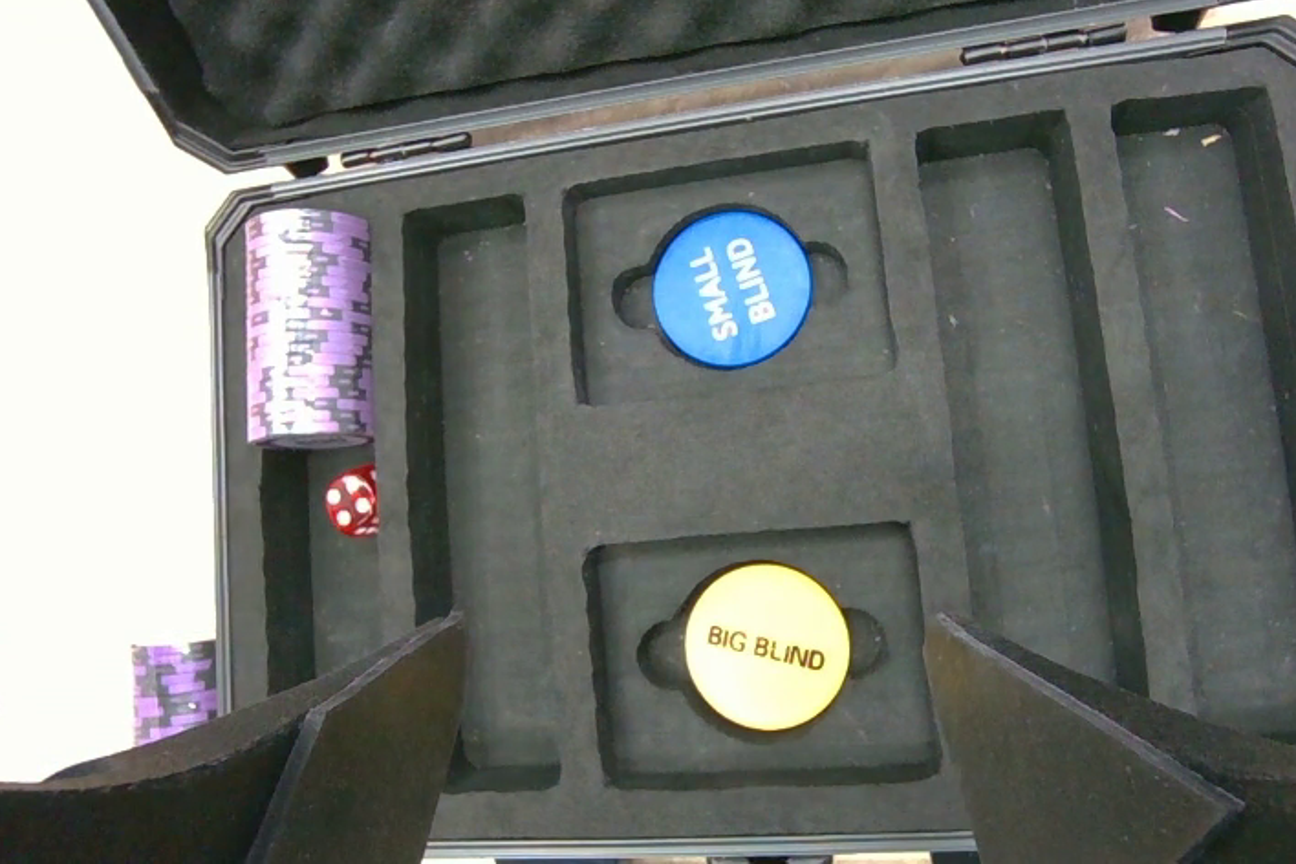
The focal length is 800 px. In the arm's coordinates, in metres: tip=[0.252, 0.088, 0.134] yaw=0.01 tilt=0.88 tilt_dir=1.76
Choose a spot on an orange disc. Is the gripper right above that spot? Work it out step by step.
Orange disc: at (766, 647)
Spot straight below the gripper: (761, 594)
Gap right in the picture ≈ 0.001 m
Gap up in the picture ≈ -0.015 m
Picture right, in the arm's axes = (cos(yaw), sin(yaw)) = (cos(0.01), sin(0.01)) = (1.000, 0.010)
Picture up, in the arm's axes = (-sin(yaw), cos(yaw)) = (-0.010, 1.000)
Move = gap right × picture right + gap up × picture up = 0.001 × (1.000, 0.010) + (-0.015) × (-0.010, 1.000) = (0.001, -0.015) m
New position = tip + move = (0.252, 0.088) + (0.001, -0.015) = (0.253, 0.073) m
Length of the move = √(0.001² + (-0.015)²) = 0.015 m
Lined up (within 0.02 m)? 0.015 < 0.02, so yes
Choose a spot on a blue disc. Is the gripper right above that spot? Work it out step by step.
Blue disc: at (731, 288)
Spot straight below the gripper: (761, 594)
Gap right in the picture ≈ -0.007 m
Gap up in the picture ≈ 0.092 m
Picture right, in the arm's axes = (cos(yaw), sin(yaw)) = (cos(0.01), sin(0.01)) = (1.000, 0.010)
Picture up, in the arm's axes = (-sin(yaw), cos(yaw)) = (-0.010, 1.000)
Move = gap right × picture right + gap up × picture up = -0.007 × (1.000, 0.010) + 0.092 × (-0.010, 1.000) = (-0.008, 0.092) m
New position = tip + move = (0.252, 0.088) + (-0.008, 0.092) = (0.244, 0.180) m
Length of the move = √((-0.008)² + 0.092²) = 0.092 m
Lined up (within 0.02 m)? 0.092 ≥ 0.02, so no
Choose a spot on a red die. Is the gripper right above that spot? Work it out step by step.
Red die: at (352, 502)
Spot straight below the gripper: (761, 594)
Gap right in the picture ≈ -0.124 m
Gap up in the picture ≈ 0.028 m
Picture right, in the arm's axes = (cos(yaw), sin(yaw)) = (cos(0.01), sin(0.01)) = (1.000, 0.010)
Picture up, in the arm's axes = (-sin(yaw), cos(yaw)) = (-0.010, 1.000)
Move = gap right × picture right + gap up × picture up = -0.124 × (1.000, 0.010) + 0.028 × (-0.010, 1.000) = (-0.124, 0.027) m
New position = tip + move = (0.252, 0.088) + (-0.124, 0.027) = (0.128, 0.115) m
Length of the move = √((-0.124)² + 0.027²) = 0.127 m
Lined up (within 0.02 m)? 0.127 ≥ 0.02, so no
